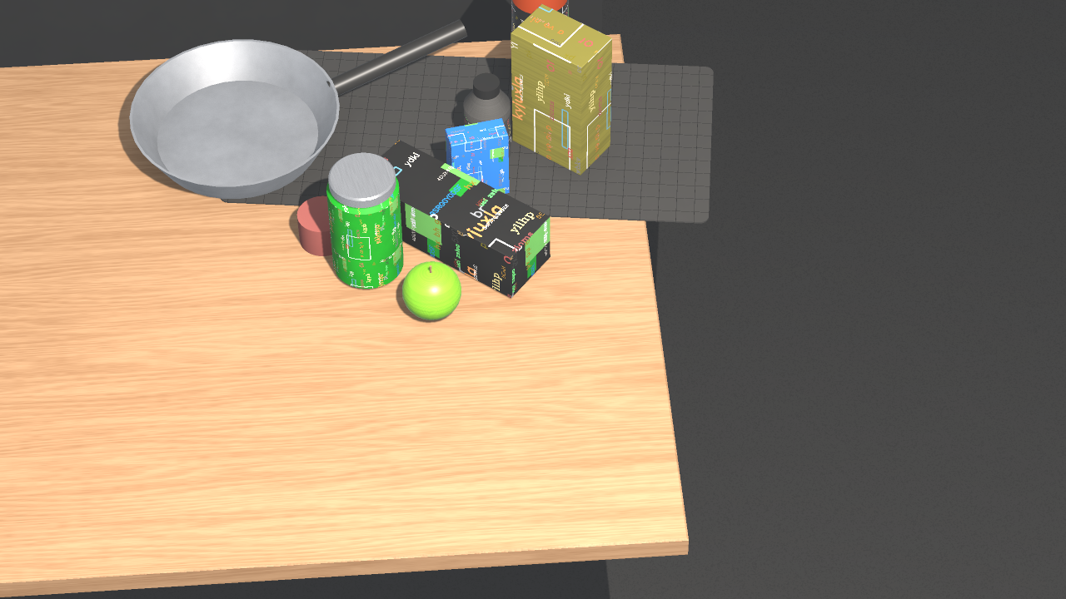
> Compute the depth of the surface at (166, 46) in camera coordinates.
~12.2 feet
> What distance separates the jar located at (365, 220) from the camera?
~9.7 feet
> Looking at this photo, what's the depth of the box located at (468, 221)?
~9.9 feet
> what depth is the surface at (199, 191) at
~10.3 feet
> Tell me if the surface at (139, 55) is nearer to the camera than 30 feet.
yes
